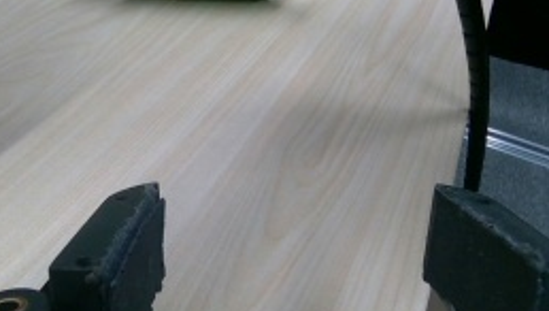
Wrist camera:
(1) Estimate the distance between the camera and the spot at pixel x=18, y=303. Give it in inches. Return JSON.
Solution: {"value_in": 2.5}
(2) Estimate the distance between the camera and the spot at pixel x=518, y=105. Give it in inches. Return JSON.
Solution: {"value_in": 56.8}
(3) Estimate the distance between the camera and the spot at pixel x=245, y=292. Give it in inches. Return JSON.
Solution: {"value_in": 7.1}
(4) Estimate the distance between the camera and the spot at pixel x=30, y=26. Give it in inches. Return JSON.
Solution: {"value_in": 11.9}
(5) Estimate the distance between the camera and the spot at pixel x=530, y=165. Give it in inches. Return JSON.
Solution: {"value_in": 49.0}
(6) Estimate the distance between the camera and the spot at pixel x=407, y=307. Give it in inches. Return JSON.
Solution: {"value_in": 7.2}
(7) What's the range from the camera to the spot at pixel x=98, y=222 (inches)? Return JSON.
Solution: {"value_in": 3.3}
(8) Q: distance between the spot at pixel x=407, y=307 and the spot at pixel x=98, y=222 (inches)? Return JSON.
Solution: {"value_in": 5.5}
